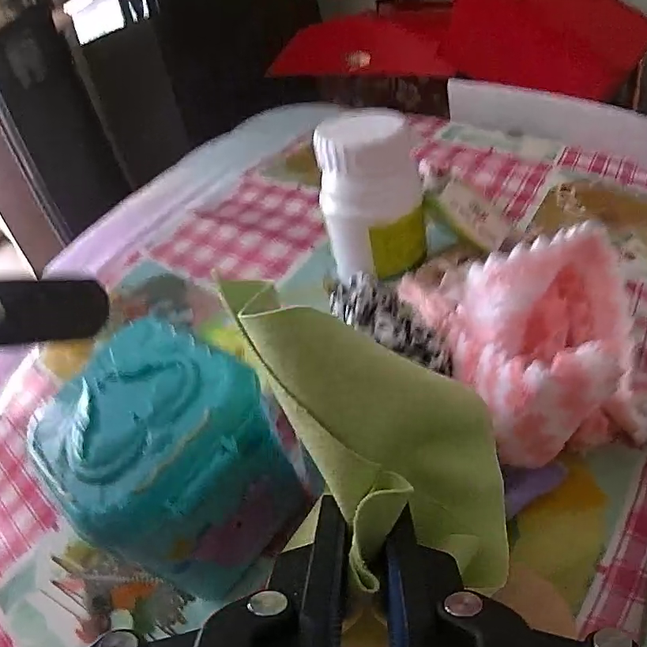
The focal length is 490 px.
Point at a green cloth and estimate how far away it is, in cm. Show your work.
Location: (389, 418)
Endpoints: (321, 472), (481, 401)
Size in pixels = √((481 − 321)² + (472 − 401)²) = 175 px
Physical size ≈ 4.4 cm
Depth = focal length × physical size ÷ size in pixels = 490 × 4.4 ÷ 175 = 12.3 cm
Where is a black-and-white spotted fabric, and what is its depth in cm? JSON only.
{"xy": [389, 315], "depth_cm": 21.2}
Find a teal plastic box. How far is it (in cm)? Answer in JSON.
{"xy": [167, 448], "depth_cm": 13.8}
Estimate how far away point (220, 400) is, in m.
0.147
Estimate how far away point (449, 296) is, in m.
0.259
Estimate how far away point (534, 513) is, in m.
0.191
